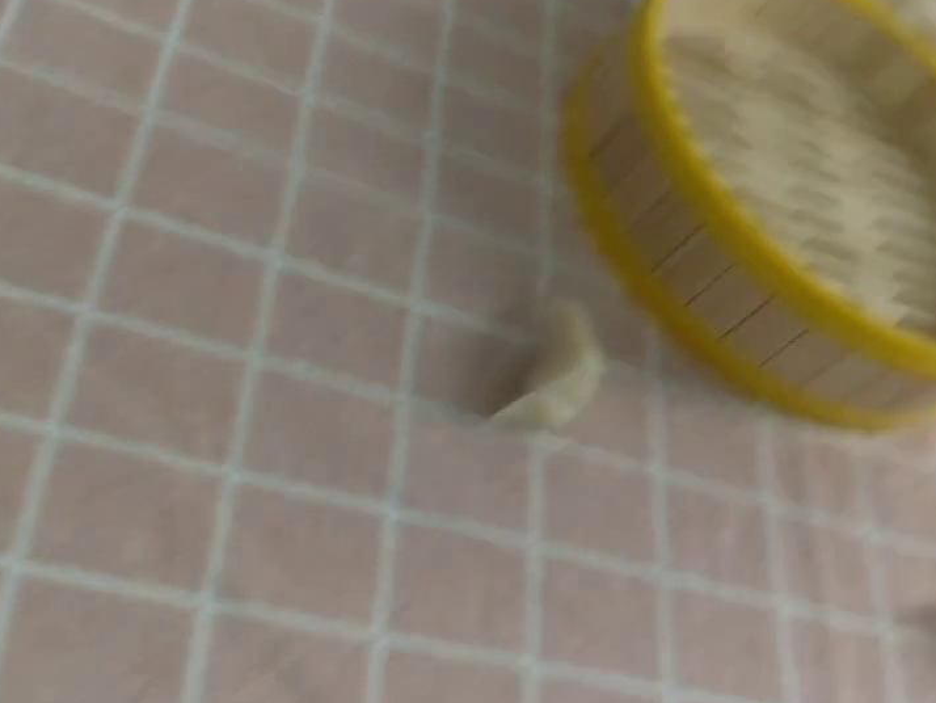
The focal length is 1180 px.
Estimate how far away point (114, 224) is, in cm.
37.4
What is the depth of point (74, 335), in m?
0.346
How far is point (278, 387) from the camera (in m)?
0.375
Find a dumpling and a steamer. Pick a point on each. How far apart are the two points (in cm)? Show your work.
Dumpling: at (557, 378), depth: about 44.1 cm
Steamer: at (679, 257), depth: about 44.3 cm
Difference in the image plane: about 6.4 cm
Depth difference = 44.3 - 44.1 = 0.2 cm
Total distance = sqrt(difference in the image plane^2 + depth difference^2) = sqrt(6.4^2 + 0.2^2) = 6.4 cm
